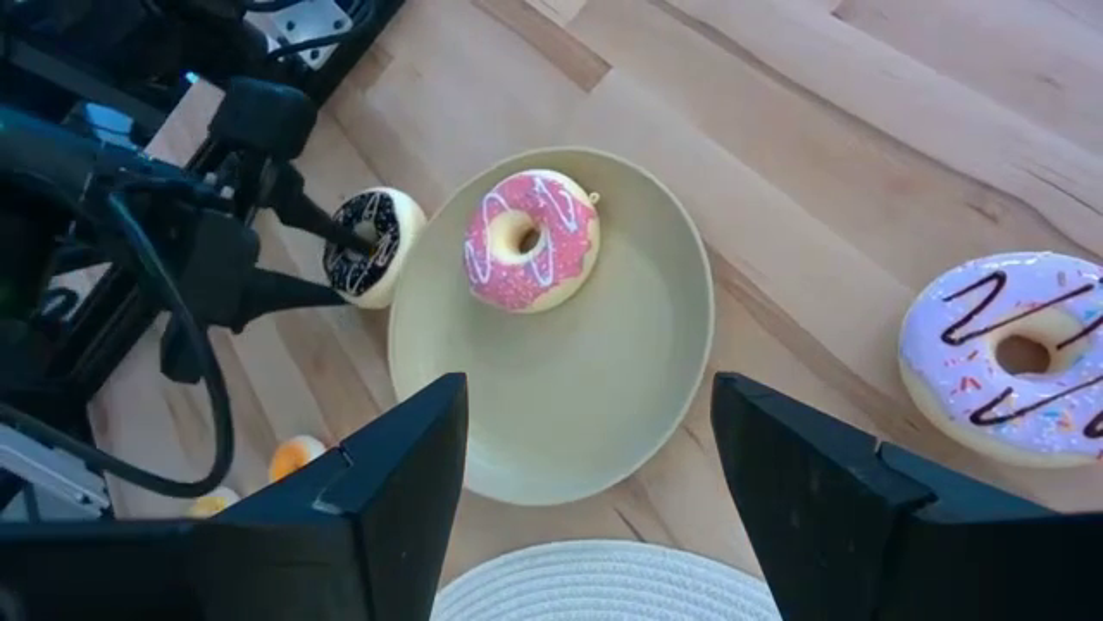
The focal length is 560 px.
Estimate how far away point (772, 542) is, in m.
0.086
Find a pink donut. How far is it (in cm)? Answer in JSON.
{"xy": [528, 238], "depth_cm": 32.6}
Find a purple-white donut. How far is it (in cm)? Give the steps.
Position in the image: (1015, 352)
Endpoints: (1001, 254), (1001, 459)
Size in pixels = 459 − 254 = 205 px
Actual size ≈ 7.9 cm
Depth = focal length × actual size / size in pixels = 560 × 7.9 / 205 = 21.6 cm
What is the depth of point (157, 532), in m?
0.034
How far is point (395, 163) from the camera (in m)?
0.417
